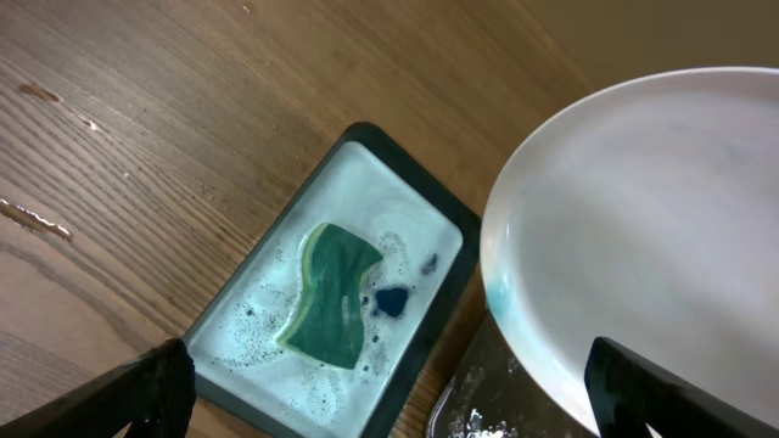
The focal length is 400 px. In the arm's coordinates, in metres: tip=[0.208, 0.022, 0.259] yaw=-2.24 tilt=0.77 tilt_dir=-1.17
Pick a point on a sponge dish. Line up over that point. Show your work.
Sponge dish: pixel (244, 329)
Spot straight below the gripper: (250, 315)
Gap right in the picture ~ -0.006 m
Gap up in the picture ~ -0.011 m
Picture right, in the arm's axes = (cos(yaw), sin(yaw)) = (cos(-2.24), sin(-2.24)) = (-0.620, -0.784)
Picture up, in the arm's axes = (-sin(yaw), cos(yaw)) = (0.784, -0.620)
Move = gap right * picture right + gap up * picture up = -0.006 * (-0.620, -0.784) + (-0.011) * (0.784, -0.620) = (-0.005, 0.012) m
New position = tip + move = (0.208, 0.022) + (-0.005, 0.012) = (0.203, 0.034) m
Length of the move = sqrt((-0.005)**2 + 0.012**2) = 0.013 m
Lined up already (within 0.02 m)? 0.013 < 0.02, so yes
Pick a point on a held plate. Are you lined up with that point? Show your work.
Held plate: pixel (659, 231)
Spot straight below the gripper: (250, 315)
Gap right in the picture ~ 0.153 m
Gap up in the picture ~ 0.048 m
Picture right, in the arm's axes = (cos(yaw), sin(yaw)) = (cos(-2.24), sin(-2.24)) = (-0.620, -0.784)
Picture up, in the arm's axes = (-sin(yaw), cos(yaw)) = (0.784, -0.620)
Move = gap right * picture right + gap up * picture up = 0.153 * (-0.620, -0.784) + 0.048 * (0.784, -0.620) = (-0.057, -0.150) m
New position = tip + move = (0.208, 0.022) + (-0.057, -0.150) = (0.151, -0.128) m
Length of the move = sqrt((-0.057)**2 + (-0.150)**2) = 0.160 m
Lined up (within 0.02 m)? 0.160 >= 0.02, so no
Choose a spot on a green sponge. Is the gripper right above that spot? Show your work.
Green sponge: pixel (329, 292)
Spot straight below the gripper: (250, 315)
Gap right in the picture ~ 0.066 m
Gap up in the picture ~ 0.021 m
Picture right, in the arm's axes = (cos(yaw), sin(yaw)) = (cos(-2.24), sin(-2.24)) = (-0.620, -0.784)
Picture up, in the arm's axes = (-sin(yaw), cos(yaw)) = (0.784, -0.620)
Move = gap right * picture right + gap up * picture up = 0.066 * (-0.620, -0.784) + 0.021 * (0.784, -0.620) = (-0.024, -0.065) m
New position = tip + move = (0.208, 0.022) + (-0.024, -0.065) = (0.184, -0.043) m
Length of the move = sqrt((-0.024)**2 + (-0.065)**2) = 0.069 m
Lined up (within 0.02 m)? 0.069 >= 0.02, so no
